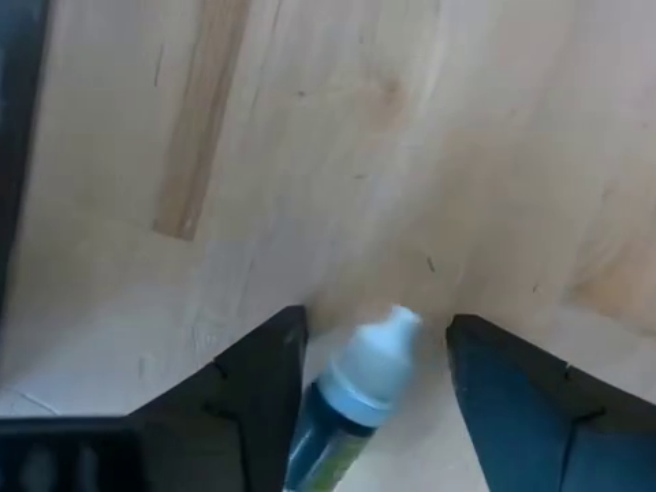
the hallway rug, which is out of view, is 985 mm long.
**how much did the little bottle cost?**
i can't tell the price of the bottle from a photo.

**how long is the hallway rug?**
985 mm

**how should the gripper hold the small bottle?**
gently, around the sides of its body

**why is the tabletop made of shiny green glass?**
it isn't glass, it's a light wood surface.

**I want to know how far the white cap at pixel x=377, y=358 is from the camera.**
11 centimeters

